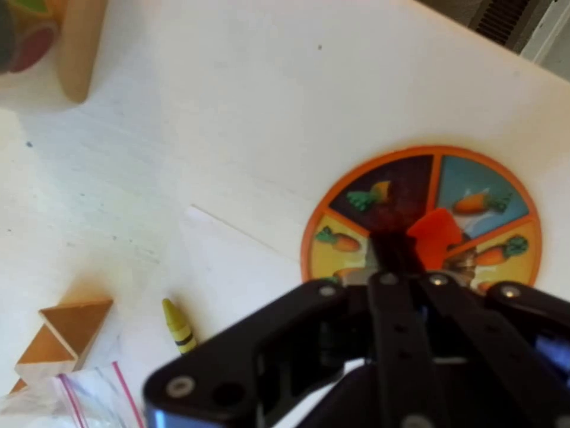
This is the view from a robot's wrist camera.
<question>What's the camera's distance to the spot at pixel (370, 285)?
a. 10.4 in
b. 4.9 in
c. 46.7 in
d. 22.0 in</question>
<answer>b. 4.9 in</answer>
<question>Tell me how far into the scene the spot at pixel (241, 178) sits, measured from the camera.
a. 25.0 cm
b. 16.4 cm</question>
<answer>b. 16.4 cm</answer>
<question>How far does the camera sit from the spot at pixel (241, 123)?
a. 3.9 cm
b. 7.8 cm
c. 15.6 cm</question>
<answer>c. 15.6 cm</answer>
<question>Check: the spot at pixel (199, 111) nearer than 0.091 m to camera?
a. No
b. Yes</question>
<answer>a. No</answer>
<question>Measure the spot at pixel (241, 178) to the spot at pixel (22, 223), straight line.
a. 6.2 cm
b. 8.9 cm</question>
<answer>b. 8.9 cm</answer>
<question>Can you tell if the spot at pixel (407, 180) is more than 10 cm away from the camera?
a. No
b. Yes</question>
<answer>b. Yes</answer>
